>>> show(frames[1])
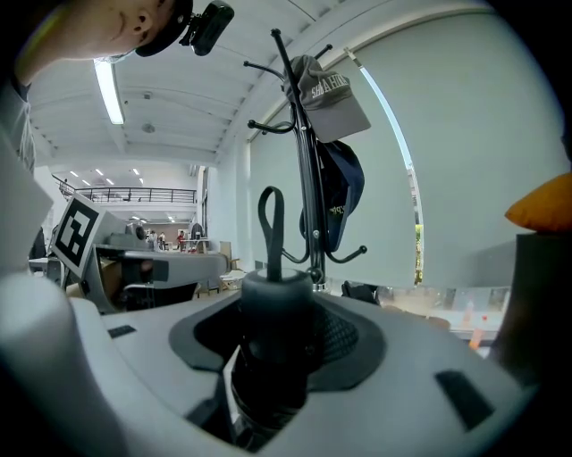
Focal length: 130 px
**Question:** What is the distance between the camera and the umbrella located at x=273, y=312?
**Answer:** Looking through the camera, the umbrella located at x=273, y=312 is about 0.08 m away.

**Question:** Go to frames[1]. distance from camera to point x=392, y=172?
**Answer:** Measured from the camera, point x=392, y=172 is 0.58 m away.

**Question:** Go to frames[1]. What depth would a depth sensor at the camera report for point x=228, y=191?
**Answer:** In camera coordinates, point x=228, y=191 has a depth of 2.02 m.

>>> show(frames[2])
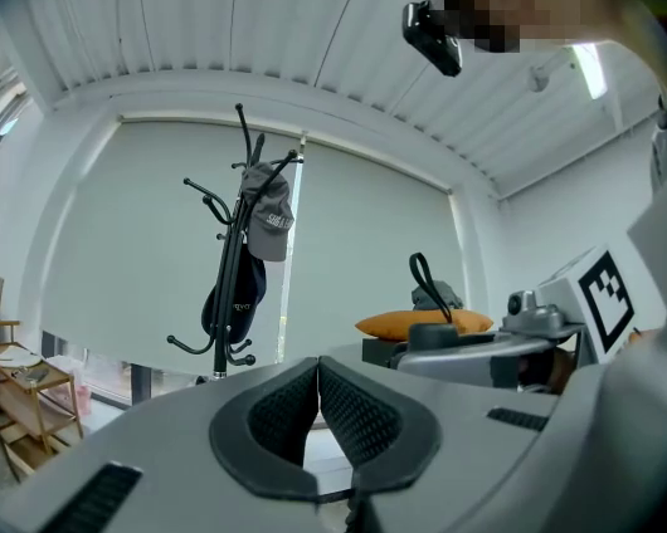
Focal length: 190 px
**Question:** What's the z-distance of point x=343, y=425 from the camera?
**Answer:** Point x=343, y=425 sits 0.08 m from the camera.

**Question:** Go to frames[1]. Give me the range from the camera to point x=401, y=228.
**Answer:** The scene depth at point x=401, y=228 is 0.57 m.

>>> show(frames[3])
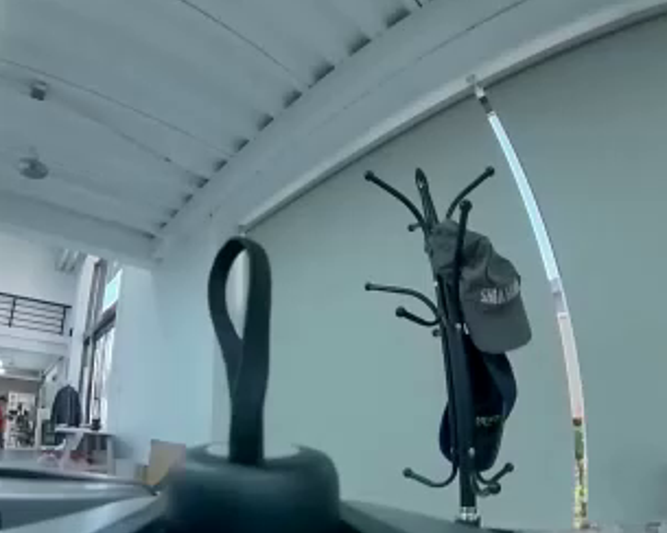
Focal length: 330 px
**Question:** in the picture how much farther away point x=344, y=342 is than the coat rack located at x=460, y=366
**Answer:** The range offset of point x=344, y=342 beyond the coat rack located at x=460, y=366 is 0.95 m.

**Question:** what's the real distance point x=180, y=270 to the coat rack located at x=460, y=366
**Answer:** The segment joining point x=180, y=270 and the coat rack located at x=460, y=366 has a length of 2.45 m.

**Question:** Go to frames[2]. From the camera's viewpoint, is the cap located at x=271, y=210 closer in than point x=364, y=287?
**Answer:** yes

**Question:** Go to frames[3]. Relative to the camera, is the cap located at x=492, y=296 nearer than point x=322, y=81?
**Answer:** yes

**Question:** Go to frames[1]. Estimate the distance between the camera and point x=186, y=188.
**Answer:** Point x=186, y=188 appears at a camera distance of 3.37 m.

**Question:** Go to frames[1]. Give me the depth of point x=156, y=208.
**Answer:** The distance from the camera to point x=156, y=208 is 2.88 m.

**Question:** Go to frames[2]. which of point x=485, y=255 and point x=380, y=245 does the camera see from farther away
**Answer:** Of point x=485, y=255 and point x=380, y=245, the more remote from the camera is point x=485, y=255.

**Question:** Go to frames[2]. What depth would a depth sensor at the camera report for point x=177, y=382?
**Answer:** Measured from the camera, point x=177, y=382 is 0.80 m away.

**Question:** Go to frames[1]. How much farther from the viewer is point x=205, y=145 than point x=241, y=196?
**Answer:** The distance from the camera to point x=205, y=145 minus the distance to point x=241, y=196 comes out to 0.38 m.

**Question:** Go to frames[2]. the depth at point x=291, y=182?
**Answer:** The scene depth at point x=291, y=182 is 1.28 m.

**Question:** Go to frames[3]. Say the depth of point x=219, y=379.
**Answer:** Measured from the camera, point x=219, y=379 is 1.86 m away.

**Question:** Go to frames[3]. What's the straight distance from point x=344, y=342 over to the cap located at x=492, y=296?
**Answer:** As the crow flies, point x=344, y=342 to the cap located at x=492, y=296 is 1.05 m.

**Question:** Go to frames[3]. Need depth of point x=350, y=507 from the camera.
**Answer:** The scene depth at point x=350, y=507 is 0.07 m.

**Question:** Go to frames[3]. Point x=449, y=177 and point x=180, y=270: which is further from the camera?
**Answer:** Depth comparison of point x=449, y=177 and point x=180, y=270: the farther is point x=180, y=270.

